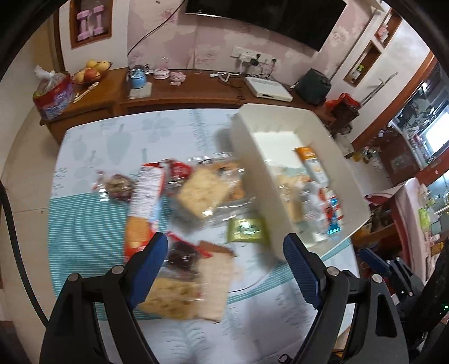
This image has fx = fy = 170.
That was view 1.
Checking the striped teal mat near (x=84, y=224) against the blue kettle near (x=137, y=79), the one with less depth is the striped teal mat.
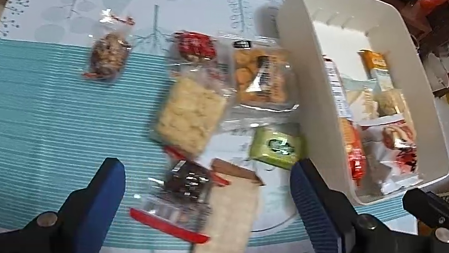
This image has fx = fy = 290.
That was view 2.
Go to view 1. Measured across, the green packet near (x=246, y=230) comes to 0.040 meters.
